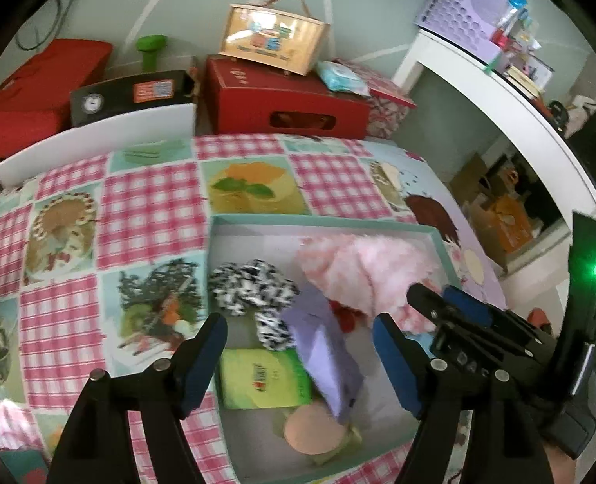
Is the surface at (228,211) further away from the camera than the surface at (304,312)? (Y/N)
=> Y
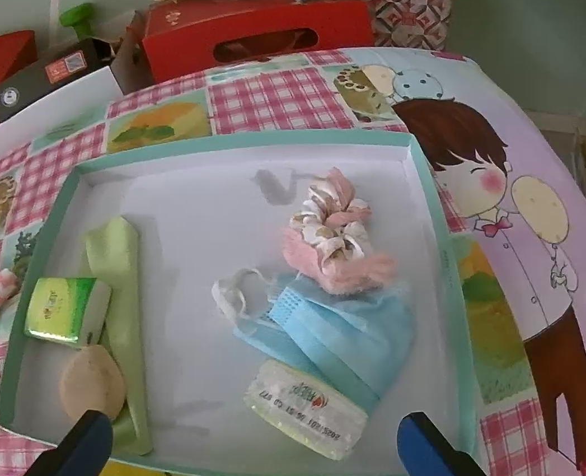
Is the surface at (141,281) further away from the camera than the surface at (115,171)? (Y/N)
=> N
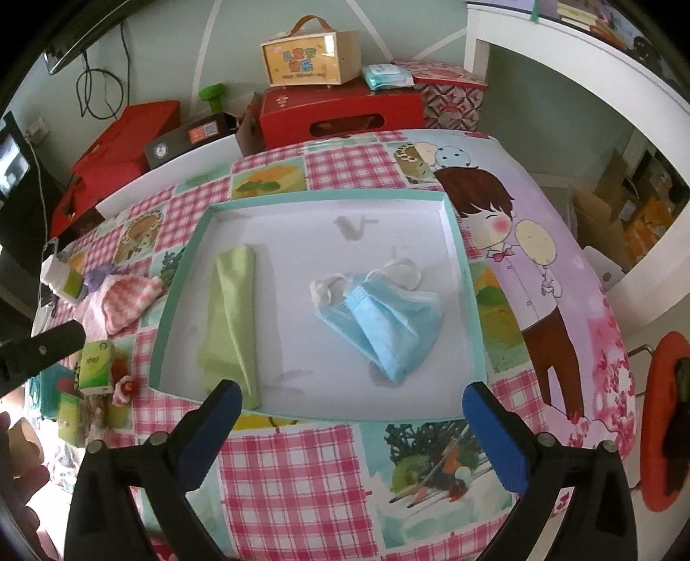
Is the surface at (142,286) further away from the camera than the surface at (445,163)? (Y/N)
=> N
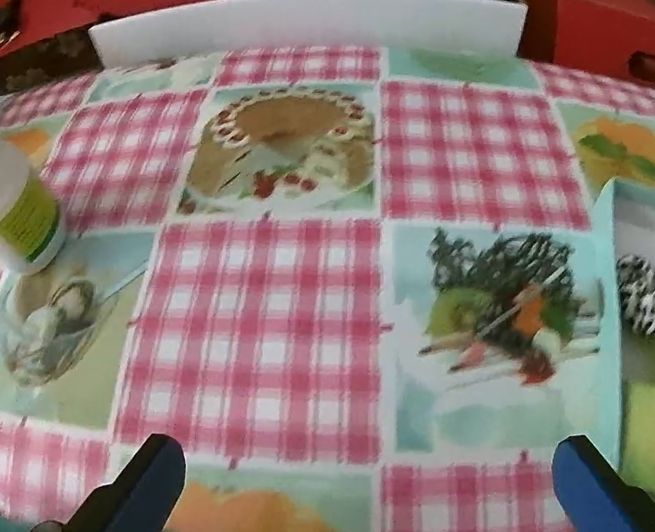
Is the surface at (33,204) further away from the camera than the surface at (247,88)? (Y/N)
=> N
